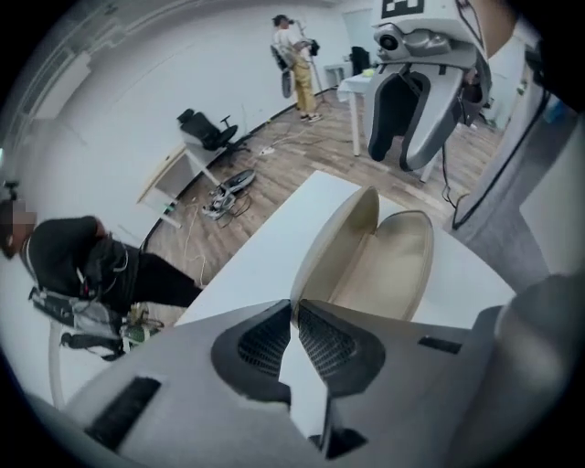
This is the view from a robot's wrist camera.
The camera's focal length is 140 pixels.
Q1. For this image, determine the depth of the white tabletop @ (x=260, y=266).
A1. 0.2 metres.

Q2. Tell me: the spot at pixel (x=265, y=137) or the spot at pixel (x=270, y=264), which is nearer the camera?
A2. The spot at pixel (x=270, y=264).

Q3. The spot at pixel (x=313, y=106) or the spot at pixel (x=228, y=221): which one is nearer the camera?
A3. The spot at pixel (x=228, y=221).

Q4. Which object lies further away from the lens, the spot at pixel (x=190, y=159) or the spot at pixel (x=175, y=238)?
A4. The spot at pixel (x=190, y=159).

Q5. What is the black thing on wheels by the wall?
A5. An office chair

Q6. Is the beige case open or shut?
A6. The beige case is open.

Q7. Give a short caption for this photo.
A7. Gripper holding a case over a white table

